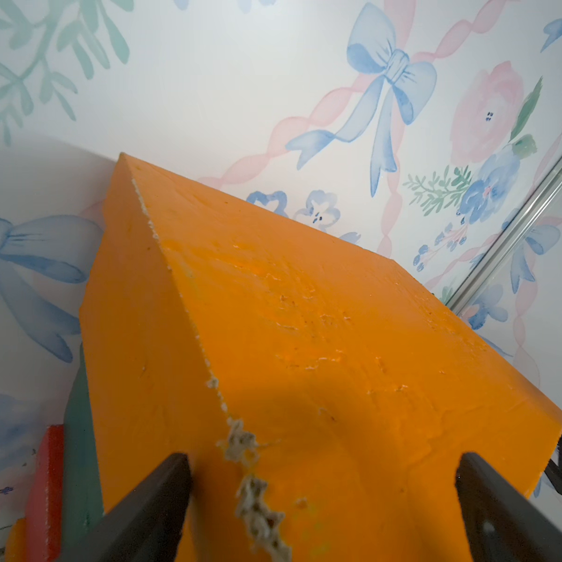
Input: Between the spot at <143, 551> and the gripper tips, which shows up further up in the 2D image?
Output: The gripper tips.
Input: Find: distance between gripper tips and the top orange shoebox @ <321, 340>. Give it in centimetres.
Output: 6.3 cm.
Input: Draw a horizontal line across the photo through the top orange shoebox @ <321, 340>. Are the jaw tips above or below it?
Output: Below.
